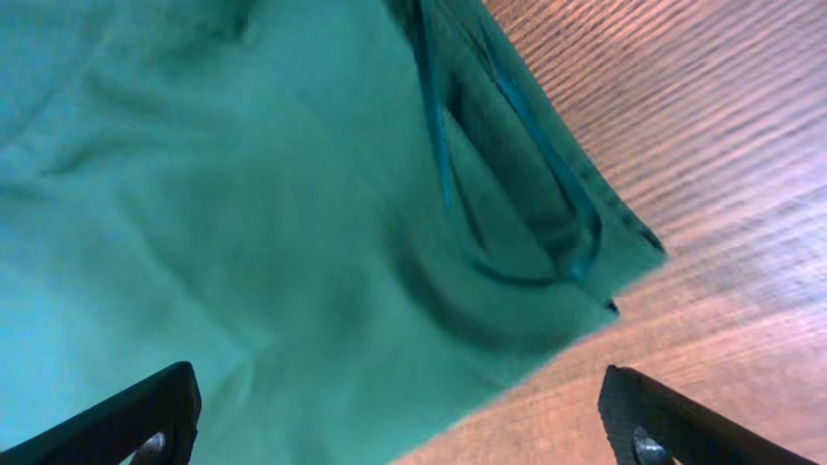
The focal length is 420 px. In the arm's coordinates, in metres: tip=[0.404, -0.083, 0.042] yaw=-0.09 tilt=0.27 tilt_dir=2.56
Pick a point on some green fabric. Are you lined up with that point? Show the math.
Green fabric: pixel (230, 240)
Going straight down, the gripper lands at: (445, 292)
Offset right in the image: about -0.085 m
Offset up in the image: about 0.009 m
Image right, in the arm's axes = (cos(yaw), sin(yaw)) = (cos(-0.09), sin(-0.09)) = (0.996, -0.090)
Image up, in the arm's axes = (-sin(yaw), cos(yaw)) = (0.090, 0.996)
Move = offset right * image right + offset up * image up = -0.085 * (0.996, -0.090) + 0.009 * (0.090, 0.996) = (-0.084, 0.017) m
Goal = tip + move = (0.404, -0.083) + (-0.084, 0.017) = (0.320, -0.066) m
Distance to move = sqrt((-0.084)^2 + 0.017^2) = 0.086 m
Lined up (within 0.02 m)? 0.086 >= 0.02, so no
